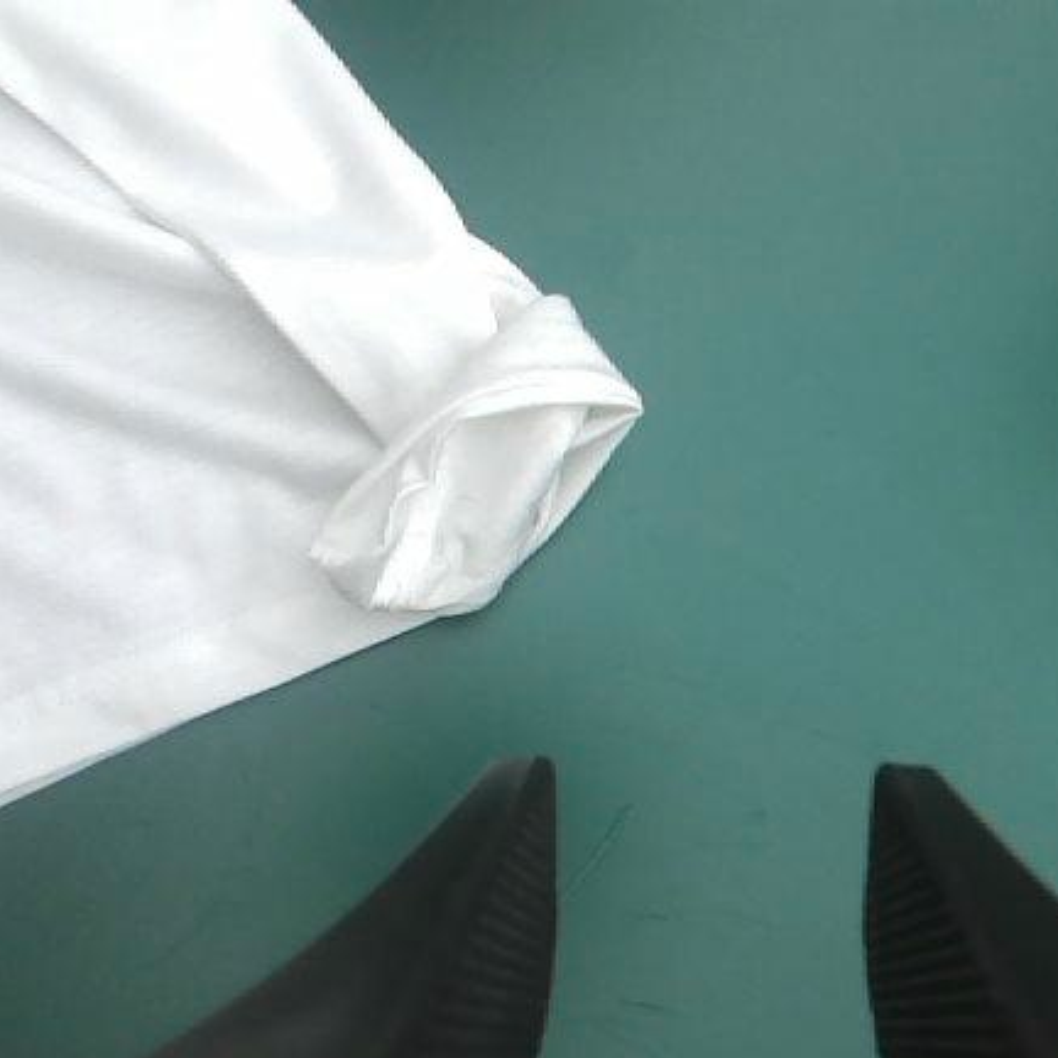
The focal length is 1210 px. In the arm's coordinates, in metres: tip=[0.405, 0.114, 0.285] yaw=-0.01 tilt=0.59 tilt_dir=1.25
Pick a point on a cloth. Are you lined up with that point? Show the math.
Cloth: pixel (253, 422)
Where the gripper would land: (540, 801)
Error right in the image ≈ -0.076 m
Error up in the image ≈ 0.091 m
Image right, in the arm's axes = (cos(yaw), sin(yaw)) = (cos(-0.01), sin(-0.01)) = (1.000, -0.010)
Image up, in the arm's axes = (-sin(yaw), cos(yaw)) = (0.010, 1.000)
Move = error right × image right + error up × image up = -0.076 × (1.000, -0.010) + 0.091 × (0.010, 1.000) = (-0.075, 0.092) m
Goal = tip + move = (0.405, 0.114) + (-0.075, 0.092) = (0.330, 0.206) m
Length of the move = √((-0.075)² + 0.092²) = 0.119 m
Lined up (within 0.02 m)? 0.119 ≥ 0.02, so no
